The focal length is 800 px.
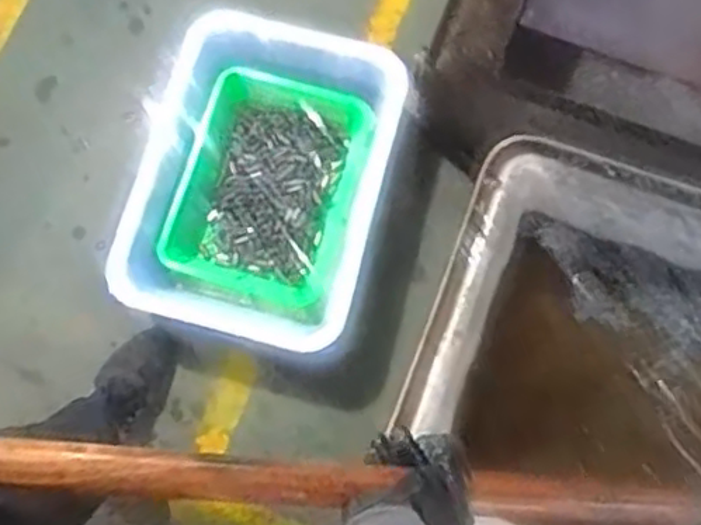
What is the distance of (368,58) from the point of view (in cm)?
125.9

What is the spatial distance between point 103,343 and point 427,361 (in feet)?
1.757

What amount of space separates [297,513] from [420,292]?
393mm

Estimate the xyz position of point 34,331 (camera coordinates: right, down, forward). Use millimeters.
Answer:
(-515, 108, 1361)

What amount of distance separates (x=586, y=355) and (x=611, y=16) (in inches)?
23.44

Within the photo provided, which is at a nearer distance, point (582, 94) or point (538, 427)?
point (582, 94)

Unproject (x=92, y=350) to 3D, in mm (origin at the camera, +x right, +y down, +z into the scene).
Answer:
(-414, 136, 1340)

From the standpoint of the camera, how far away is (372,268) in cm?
134.3

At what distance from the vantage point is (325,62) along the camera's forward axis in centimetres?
127.9

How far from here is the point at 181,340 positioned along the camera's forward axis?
1299 millimetres

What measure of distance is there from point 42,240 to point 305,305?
469 mm

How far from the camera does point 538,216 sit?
4.306ft

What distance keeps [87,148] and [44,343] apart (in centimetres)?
34.6

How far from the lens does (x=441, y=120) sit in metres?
1.191

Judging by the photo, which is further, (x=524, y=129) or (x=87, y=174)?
(x=87, y=174)

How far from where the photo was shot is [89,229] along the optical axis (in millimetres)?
1401

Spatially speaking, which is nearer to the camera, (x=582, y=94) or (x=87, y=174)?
(x=582, y=94)

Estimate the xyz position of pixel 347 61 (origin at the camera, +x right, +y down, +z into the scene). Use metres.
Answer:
(-0.004, -0.328, 1.271)

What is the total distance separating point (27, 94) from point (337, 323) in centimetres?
70.7

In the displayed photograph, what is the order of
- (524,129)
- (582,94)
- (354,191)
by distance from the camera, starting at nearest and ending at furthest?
(582,94) < (524,129) < (354,191)

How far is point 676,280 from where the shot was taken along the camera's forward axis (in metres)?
1.248

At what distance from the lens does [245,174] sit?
4.447ft

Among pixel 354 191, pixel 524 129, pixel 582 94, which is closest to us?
pixel 582 94
